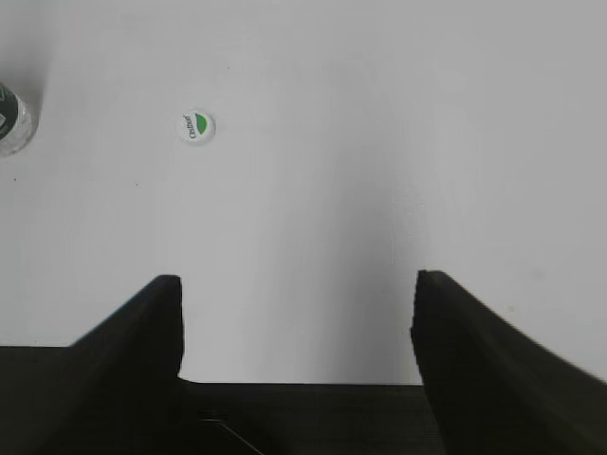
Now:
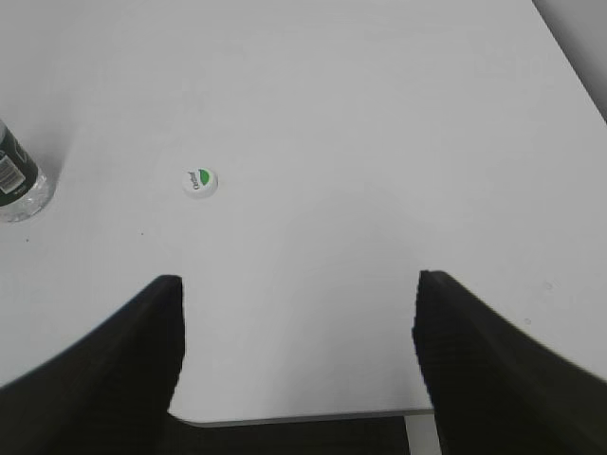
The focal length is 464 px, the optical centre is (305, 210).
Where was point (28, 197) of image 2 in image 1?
[12, 133]
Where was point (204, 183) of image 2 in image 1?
[201, 131]
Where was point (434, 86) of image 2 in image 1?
[464, 22]
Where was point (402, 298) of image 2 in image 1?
[395, 276]
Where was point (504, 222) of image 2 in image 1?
[509, 202]
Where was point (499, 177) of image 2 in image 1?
[514, 148]
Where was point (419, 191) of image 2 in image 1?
[428, 157]
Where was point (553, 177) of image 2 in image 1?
[570, 153]
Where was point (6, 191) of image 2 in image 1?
out of view
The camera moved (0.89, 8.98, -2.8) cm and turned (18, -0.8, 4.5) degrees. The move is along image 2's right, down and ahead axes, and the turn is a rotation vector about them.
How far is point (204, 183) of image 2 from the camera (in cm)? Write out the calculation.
Same point in image 1: (201, 131)
Lens distortion: small
With the camera's turn undone = (201, 131) rotated by (-18, 0.8, -4.5) degrees = (208, 286)
Parallax in y = 286 - 183 = 103 px
Pixels from centre = 286 - 210 = 76 px
Depth = (focal length * move down - pixels from centre * move ahead) / parallax = (464 * 8.98 - 76 * (-2.8)) / 103 = (4166.72 - (-212.8)) / 103 = 4379.52 / 103 = 42.5 cm
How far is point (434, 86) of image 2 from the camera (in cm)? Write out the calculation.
Same point in image 1: (464, 22)
Lens distortion: small
With the camera's turn undone = (464, 22) rotated by (-18, 0.8, -4.5) degrees = (450, 166)
Parallax in y = 166 - 86 = 80 px
Pixels from centre = 166 - 210 = -44 px
Depth = (focal length * move down - pixels from centre * move ahead) / parallax = (464 * 8.98 - (-44) * (-2.8)) / 80 = (4166.72 - 123.2) / 80 = 4043.52 / 80 = 50.5 cm
